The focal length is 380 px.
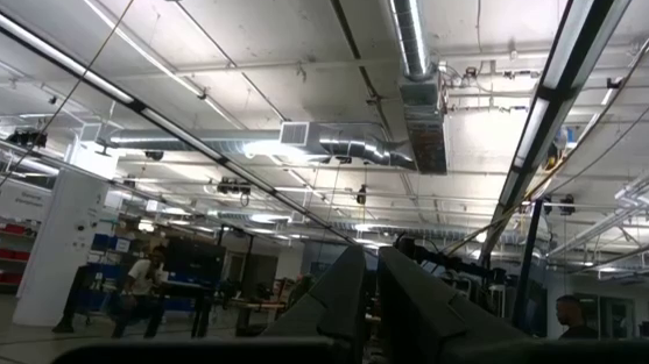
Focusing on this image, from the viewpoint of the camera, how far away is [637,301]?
13.518ft

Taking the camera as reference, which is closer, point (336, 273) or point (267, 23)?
point (336, 273)

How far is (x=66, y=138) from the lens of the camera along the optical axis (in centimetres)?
476.1

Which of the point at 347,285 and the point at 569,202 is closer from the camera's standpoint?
the point at 347,285

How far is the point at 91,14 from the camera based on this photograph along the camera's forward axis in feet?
9.370

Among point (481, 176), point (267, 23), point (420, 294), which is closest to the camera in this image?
point (420, 294)

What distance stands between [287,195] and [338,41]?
9.389 ft

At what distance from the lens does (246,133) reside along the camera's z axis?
3.855m

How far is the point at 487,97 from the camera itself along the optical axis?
2843 millimetres

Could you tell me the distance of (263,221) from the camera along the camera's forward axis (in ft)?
16.842

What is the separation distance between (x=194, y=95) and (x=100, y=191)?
2153mm

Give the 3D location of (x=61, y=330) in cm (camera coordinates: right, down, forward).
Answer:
(-287.1, 163.2, 412.4)

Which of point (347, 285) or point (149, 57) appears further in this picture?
point (149, 57)

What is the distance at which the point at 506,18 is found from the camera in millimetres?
2237

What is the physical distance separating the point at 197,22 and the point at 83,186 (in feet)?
9.748

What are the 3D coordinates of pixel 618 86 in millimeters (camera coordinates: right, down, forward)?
(2029, -660, 2530)

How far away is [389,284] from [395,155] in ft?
11.679

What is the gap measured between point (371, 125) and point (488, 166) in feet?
4.532

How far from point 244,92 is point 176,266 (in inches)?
86.24

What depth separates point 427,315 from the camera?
6.4 centimetres

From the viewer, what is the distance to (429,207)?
4.971 metres

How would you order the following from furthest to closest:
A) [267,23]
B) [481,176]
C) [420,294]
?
[481,176], [267,23], [420,294]

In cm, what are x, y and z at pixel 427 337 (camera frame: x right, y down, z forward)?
(1.7, 2.6, 6.2)
